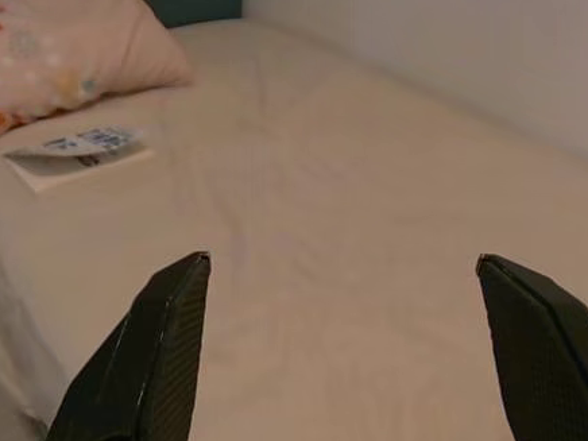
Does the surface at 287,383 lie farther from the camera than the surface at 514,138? No
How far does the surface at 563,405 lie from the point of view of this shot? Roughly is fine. 8 cm
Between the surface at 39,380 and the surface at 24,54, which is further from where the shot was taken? The surface at 24,54
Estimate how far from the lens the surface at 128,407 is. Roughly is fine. 7 cm
